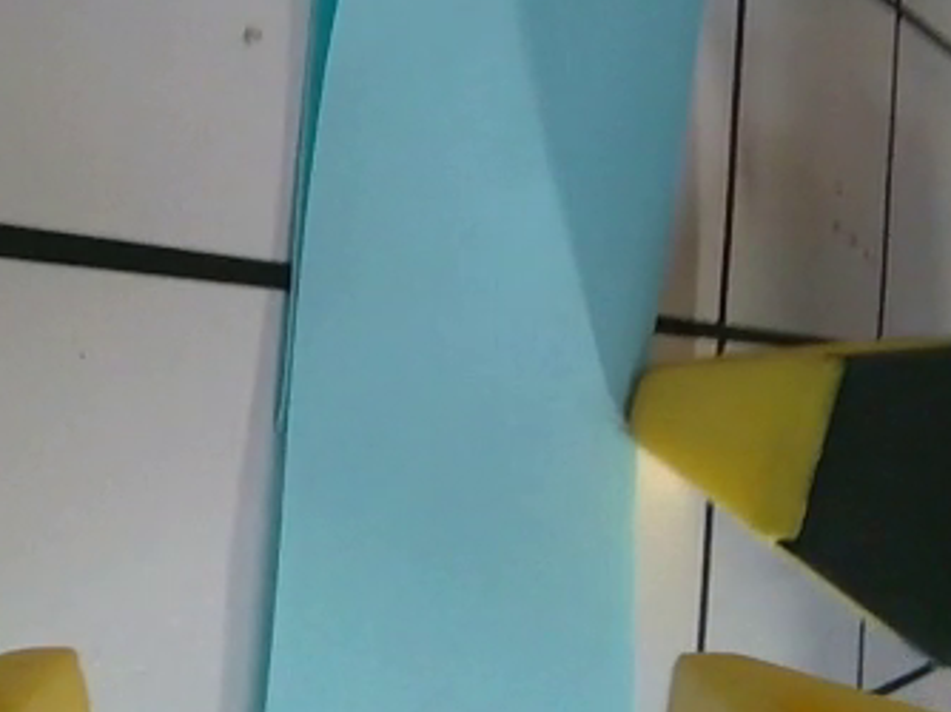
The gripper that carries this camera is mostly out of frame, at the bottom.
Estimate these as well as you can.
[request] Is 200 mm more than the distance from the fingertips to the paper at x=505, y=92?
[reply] Yes
